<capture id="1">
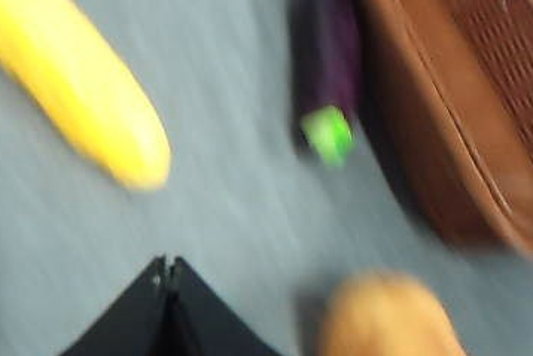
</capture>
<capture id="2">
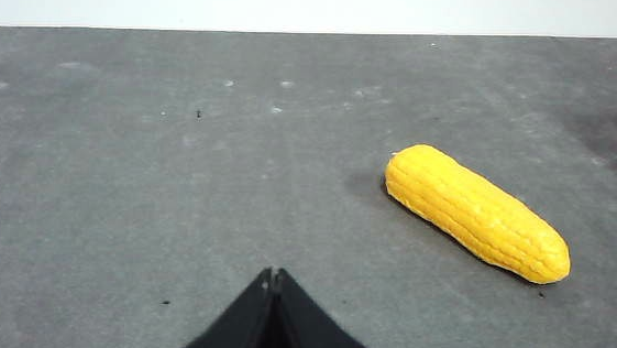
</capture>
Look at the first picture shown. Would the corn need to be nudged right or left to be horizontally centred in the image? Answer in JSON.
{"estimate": "right"}
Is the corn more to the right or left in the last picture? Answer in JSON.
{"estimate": "right"}
